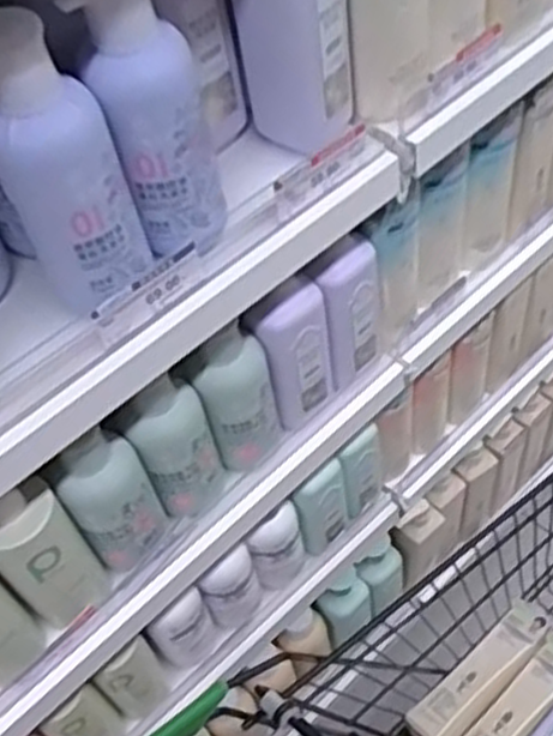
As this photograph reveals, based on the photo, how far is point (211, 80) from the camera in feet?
2.60

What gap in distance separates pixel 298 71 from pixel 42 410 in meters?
0.35

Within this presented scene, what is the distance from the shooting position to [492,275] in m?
1.12

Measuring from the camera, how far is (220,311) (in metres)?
0.75

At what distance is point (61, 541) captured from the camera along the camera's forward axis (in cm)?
79.6

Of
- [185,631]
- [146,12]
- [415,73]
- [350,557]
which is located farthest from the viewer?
[350,557]

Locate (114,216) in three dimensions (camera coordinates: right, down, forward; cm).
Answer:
(-11.1, -10.2, 67.1)

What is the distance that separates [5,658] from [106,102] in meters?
0.49

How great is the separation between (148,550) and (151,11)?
0.48 m

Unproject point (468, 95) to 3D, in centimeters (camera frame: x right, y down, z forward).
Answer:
(18.1, -24.7, 86.1)

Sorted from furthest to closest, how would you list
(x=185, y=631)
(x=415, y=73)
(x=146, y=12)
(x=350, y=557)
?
(x=350, y=557) > (x=185, y=631) > (x=415, y=73) > (x=146, y=12)

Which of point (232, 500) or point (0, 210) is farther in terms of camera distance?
point (232, 500)

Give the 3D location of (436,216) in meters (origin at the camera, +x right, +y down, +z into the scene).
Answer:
(0.179, -0.163, 1.004)

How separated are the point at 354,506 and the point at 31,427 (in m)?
0.65

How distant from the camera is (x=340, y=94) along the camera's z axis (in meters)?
0.81

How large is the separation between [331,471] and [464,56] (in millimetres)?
515

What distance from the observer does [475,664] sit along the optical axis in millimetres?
1028

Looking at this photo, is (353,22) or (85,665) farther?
(85,665)

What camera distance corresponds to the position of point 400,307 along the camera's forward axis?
40.54 inches

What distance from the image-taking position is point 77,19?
65.2cm

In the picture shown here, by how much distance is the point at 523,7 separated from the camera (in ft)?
2.85

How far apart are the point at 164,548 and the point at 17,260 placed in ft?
1.01
